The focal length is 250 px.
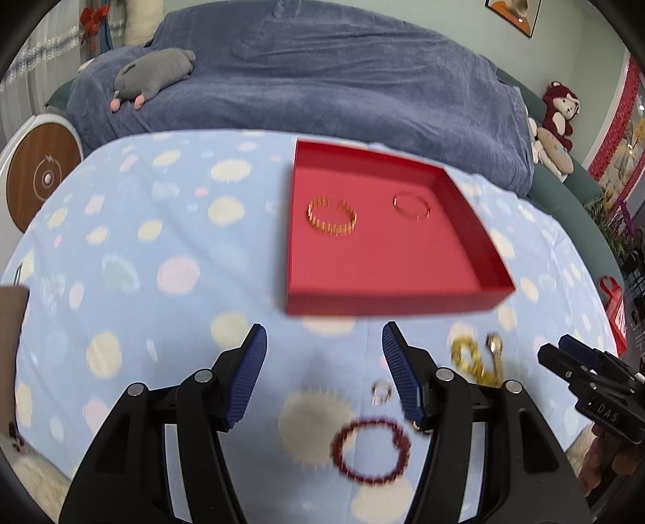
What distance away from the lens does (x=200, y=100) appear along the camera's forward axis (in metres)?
0.68

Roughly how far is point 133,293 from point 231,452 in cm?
17.1

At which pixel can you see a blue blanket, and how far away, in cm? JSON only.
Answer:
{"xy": [322, 81], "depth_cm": 90.5}

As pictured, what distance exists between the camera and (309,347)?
0.20 meters

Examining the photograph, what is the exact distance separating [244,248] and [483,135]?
1266 millimetres

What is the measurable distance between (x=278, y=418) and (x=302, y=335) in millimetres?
73

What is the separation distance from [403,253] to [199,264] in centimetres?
22.5

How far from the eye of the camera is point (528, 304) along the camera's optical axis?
0.881 feet

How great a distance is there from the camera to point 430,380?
70 mm

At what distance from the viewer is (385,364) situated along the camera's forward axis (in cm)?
19.7

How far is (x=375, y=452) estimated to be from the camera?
0.15 m

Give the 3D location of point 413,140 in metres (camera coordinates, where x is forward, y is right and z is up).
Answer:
(0.820, 0.345, 0.461)

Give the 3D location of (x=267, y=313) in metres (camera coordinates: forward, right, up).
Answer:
(0.209, -0.048, -0.045)

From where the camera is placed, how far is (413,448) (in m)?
0.15

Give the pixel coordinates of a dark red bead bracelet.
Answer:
[371, 450]

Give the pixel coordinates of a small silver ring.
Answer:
(382, 391)

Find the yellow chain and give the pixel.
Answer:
(469, 357)

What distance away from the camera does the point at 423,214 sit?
0.34 meters

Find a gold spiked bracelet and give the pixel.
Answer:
[331,217]

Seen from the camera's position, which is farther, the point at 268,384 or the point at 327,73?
the point at 327,73

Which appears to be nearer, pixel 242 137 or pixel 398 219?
pixel 398 219

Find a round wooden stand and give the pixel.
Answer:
[40, 177]

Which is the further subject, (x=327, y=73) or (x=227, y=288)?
(x=327, y=73)
